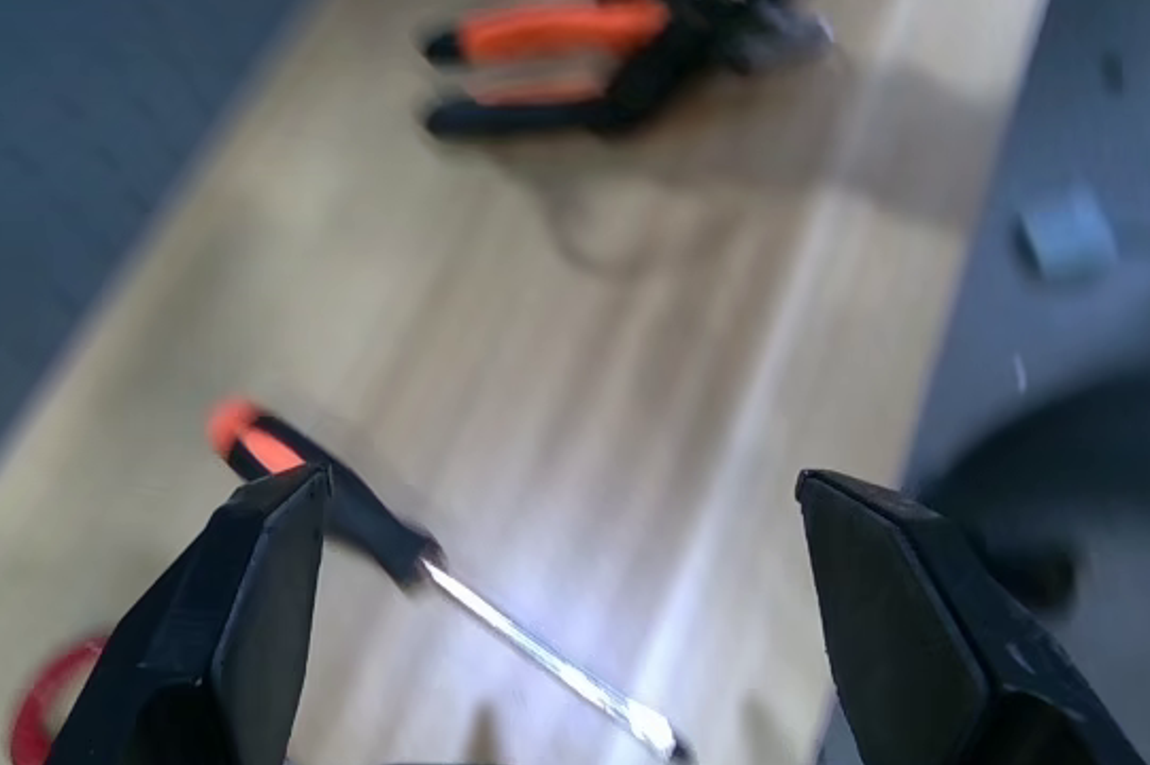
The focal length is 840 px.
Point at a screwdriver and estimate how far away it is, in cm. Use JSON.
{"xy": [251, 438], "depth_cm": 26.7}
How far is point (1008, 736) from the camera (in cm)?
7.8
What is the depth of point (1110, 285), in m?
0.916
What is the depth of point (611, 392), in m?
0.284
